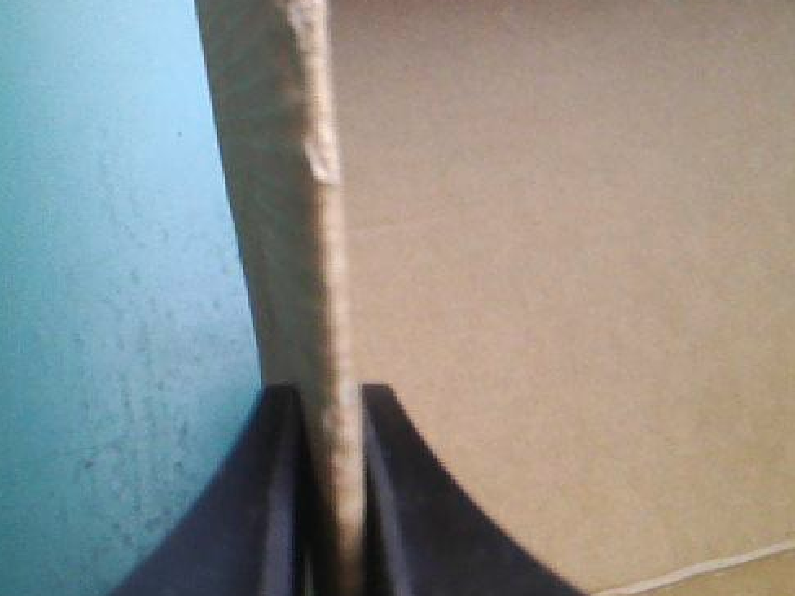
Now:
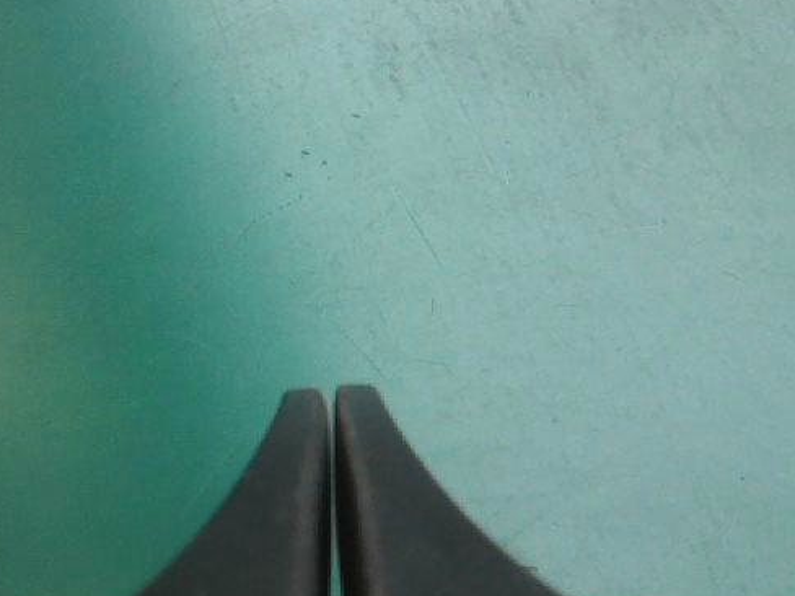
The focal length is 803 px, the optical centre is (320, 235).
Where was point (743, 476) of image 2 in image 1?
out of view
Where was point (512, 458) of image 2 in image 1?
out of view
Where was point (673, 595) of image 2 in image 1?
out of view
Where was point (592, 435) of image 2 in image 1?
out of view
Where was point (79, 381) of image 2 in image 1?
out of view
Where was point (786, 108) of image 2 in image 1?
out of view
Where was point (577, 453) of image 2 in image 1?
out of view
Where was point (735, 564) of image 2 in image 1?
out of view
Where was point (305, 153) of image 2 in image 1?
out of view
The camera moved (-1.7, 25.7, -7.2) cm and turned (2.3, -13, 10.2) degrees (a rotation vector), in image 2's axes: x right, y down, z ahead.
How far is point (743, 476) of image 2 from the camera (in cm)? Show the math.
Same point in image 1: out of view, so can't triangulate
Depth by eye ≈ 27.3 cm
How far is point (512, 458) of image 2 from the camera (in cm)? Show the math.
Same point in image 1: out of view, so can't triangulate
Depth by eye ≈ 28.4 cm
